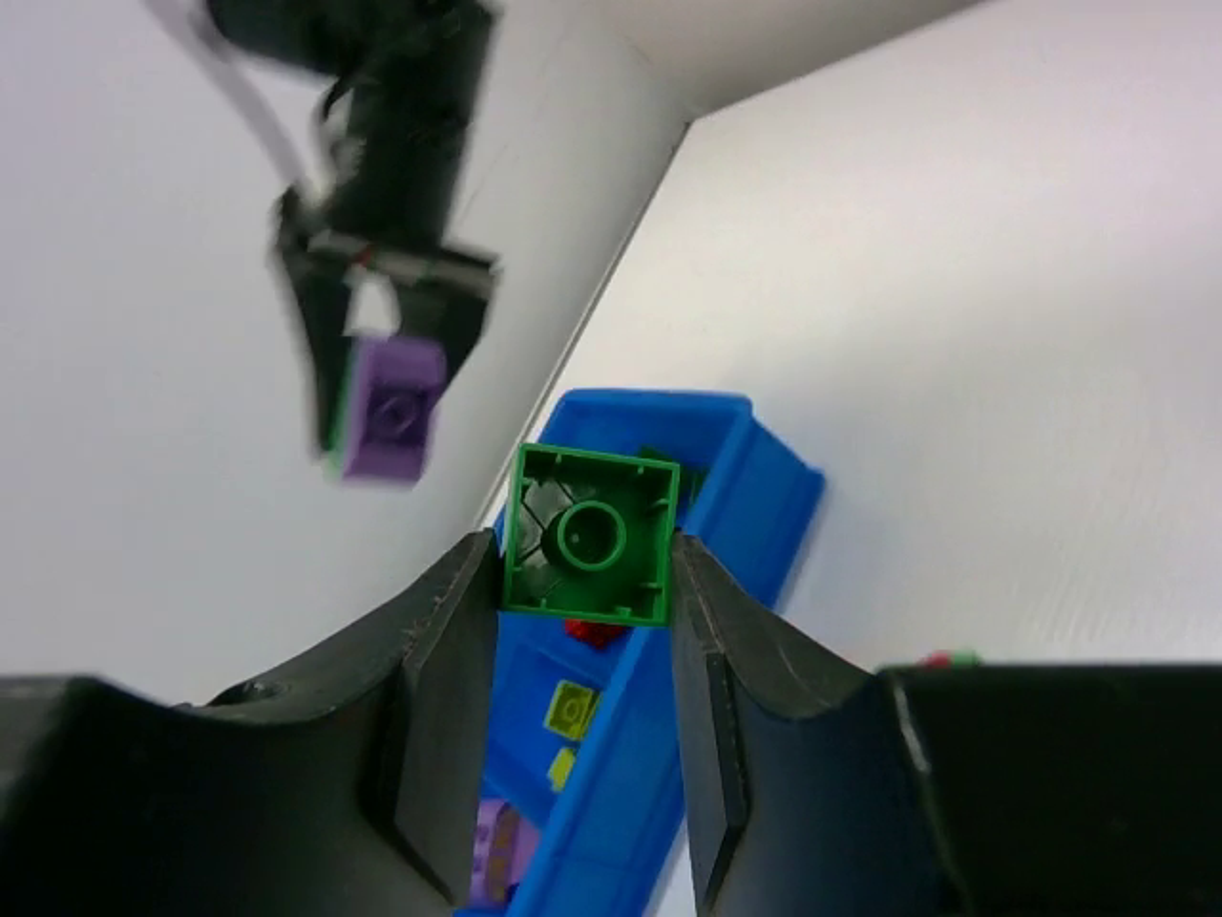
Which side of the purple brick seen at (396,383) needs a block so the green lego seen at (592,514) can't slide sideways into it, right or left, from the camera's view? Right.
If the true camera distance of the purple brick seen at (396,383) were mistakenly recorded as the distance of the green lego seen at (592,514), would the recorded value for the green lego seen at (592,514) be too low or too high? Too high.
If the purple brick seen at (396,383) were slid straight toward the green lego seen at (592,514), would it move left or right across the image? Right.
